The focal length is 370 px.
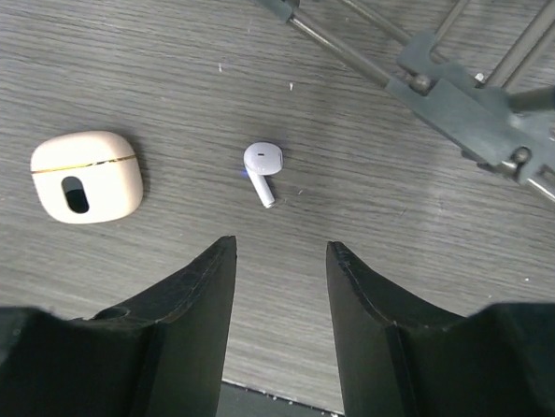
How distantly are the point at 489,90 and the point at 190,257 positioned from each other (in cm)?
16.3

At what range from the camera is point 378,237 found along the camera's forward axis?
178 mm

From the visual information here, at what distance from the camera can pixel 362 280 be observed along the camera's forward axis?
0.327 feet

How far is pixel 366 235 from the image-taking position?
7.05 inches

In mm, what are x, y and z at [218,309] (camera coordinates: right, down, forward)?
(-19, 32, 115)

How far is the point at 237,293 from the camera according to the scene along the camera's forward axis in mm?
201

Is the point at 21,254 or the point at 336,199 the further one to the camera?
the point at 21,254

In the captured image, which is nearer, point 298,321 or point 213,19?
point 213,19

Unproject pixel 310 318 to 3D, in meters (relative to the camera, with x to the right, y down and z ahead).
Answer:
(0.018, 0.059, 0.197)

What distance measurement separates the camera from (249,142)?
17.8cm

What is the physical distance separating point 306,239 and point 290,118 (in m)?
0.06

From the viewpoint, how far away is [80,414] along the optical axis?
0.157 ft

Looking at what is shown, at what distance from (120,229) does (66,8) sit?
112 mm

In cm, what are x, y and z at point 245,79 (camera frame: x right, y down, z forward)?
(-1.5, -6.0, 17.0)

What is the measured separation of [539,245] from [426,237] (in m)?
0.05

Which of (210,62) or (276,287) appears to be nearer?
(210,62)

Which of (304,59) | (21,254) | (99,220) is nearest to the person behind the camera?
(304,59)

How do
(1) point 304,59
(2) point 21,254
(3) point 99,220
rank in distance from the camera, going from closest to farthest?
(1) point 304,59, (3) point 99,220, (2) point 21,254

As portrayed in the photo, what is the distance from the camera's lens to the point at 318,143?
172 mm

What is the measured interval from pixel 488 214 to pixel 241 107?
0.12 meters

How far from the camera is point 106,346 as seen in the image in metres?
0.05

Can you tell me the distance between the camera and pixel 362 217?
0.581 ft

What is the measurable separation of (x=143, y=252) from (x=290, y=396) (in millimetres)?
119
